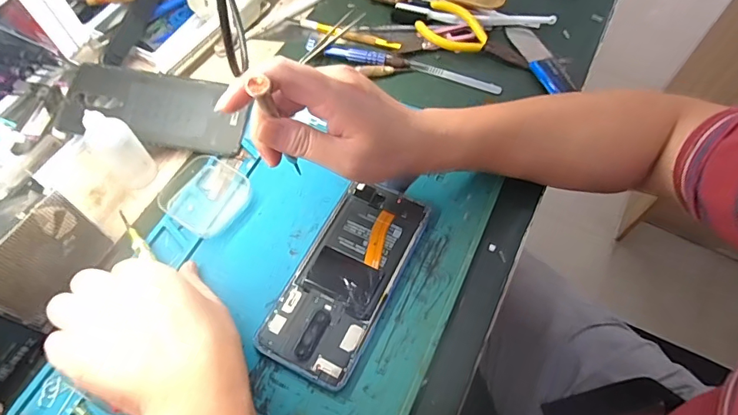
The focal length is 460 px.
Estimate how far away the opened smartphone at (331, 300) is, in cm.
35.7
